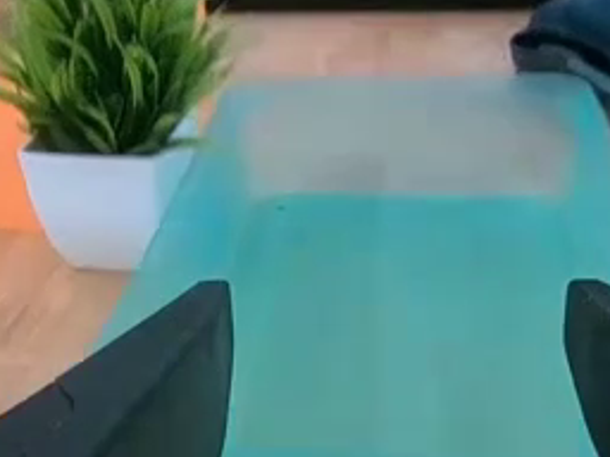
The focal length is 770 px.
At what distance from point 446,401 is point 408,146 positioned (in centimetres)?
16.1

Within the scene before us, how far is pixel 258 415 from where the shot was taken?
30.1 cm

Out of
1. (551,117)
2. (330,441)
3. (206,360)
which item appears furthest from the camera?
(551,117)

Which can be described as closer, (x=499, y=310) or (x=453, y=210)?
(x=499, y=310)

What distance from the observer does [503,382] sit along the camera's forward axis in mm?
307

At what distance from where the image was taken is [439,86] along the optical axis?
0.40m

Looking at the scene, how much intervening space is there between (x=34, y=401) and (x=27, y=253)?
1.145 feet

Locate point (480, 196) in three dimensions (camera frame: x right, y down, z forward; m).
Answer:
(0.097, -0.018, 0.426)

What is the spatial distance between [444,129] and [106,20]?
18.8 cm

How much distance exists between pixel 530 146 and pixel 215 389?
1.129ft

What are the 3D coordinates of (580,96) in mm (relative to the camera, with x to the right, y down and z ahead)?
(137, -66, 378)

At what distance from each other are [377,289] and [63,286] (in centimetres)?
15.1

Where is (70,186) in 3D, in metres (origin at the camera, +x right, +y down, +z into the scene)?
(-0.105, -0.019, 0.347)

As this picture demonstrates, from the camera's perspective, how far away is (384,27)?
675 mm

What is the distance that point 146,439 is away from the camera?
0.07 m

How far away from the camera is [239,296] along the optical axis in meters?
0.36

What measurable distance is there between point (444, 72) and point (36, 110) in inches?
13.32

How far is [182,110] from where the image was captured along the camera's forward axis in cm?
33.4

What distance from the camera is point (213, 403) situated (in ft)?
0.31

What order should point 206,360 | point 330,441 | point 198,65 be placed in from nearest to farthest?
point 206,360 → point 330,441 → point 198,65

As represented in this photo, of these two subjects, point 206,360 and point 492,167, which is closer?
point 206,360

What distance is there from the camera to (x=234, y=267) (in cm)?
38.2
